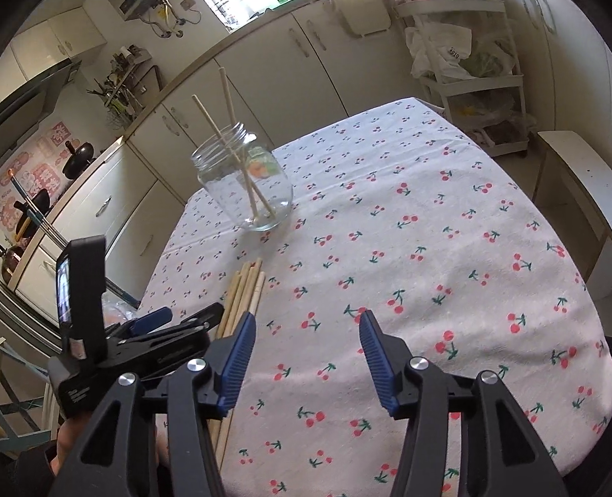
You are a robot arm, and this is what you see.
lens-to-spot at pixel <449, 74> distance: 50.1 cm
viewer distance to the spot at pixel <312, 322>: 17.8 cm
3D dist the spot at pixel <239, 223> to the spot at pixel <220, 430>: 21.7 cm
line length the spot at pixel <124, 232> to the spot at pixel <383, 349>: 135.9 cm
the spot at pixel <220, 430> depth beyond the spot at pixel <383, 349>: 5.7 cm
